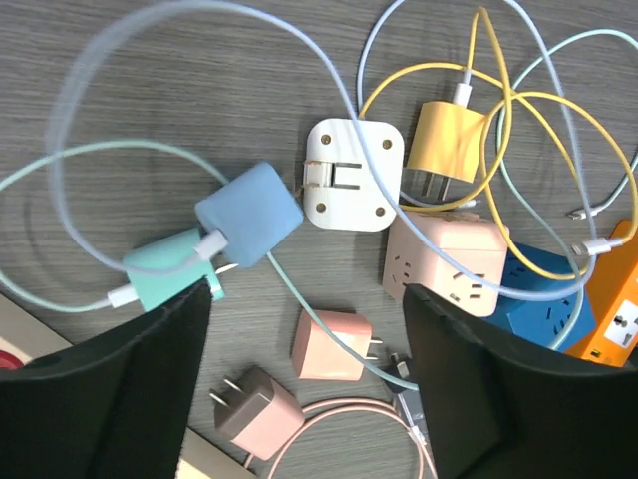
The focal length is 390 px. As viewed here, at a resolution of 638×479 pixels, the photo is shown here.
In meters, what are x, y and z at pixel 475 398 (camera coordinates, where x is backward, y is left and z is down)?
(-0.086, -0.035, 0.035)

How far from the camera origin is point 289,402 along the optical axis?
254mm

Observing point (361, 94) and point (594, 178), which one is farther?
point (594, 178)

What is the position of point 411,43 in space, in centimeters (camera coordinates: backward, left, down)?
(-24.4, -5.7, -12.4)

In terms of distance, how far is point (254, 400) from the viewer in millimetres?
240

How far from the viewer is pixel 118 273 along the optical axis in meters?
0.226

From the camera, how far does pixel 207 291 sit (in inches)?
5.63

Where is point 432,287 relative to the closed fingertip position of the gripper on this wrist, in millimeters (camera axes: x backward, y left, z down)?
(-70, -66, 8)

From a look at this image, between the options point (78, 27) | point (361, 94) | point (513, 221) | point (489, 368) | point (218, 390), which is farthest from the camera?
point (513, 221)

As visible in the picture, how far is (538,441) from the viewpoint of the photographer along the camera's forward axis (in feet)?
0.212

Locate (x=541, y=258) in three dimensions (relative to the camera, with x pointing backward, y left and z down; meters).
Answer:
(-0.261, -0.149, 0.012)

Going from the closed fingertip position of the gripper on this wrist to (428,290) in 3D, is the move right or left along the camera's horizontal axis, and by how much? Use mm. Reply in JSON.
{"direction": "right", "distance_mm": 40}

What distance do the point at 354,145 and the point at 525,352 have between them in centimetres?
16.5

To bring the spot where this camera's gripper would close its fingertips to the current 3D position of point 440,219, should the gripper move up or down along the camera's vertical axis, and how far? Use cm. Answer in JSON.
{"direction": "up", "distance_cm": 3.1}

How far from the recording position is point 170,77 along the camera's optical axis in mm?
211

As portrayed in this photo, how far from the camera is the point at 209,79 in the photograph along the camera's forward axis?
0.217 meters

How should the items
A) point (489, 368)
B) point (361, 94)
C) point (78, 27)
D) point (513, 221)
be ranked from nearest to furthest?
1. point (489, 368)
2. point (78, 27)
3. point (361, 94)
4. point (513, 221)

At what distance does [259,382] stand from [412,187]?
0.162 meters

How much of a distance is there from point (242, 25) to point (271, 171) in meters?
0.084

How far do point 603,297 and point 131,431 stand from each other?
1.130 feet

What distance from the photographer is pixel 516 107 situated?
27.5 cm

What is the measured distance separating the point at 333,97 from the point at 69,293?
192 mm

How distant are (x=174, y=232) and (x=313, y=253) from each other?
0.087 metres

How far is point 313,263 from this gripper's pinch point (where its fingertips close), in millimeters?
109

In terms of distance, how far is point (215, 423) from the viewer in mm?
243

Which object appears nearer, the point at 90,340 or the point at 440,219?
the point at 90,340

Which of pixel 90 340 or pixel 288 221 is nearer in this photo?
pixel 90 340
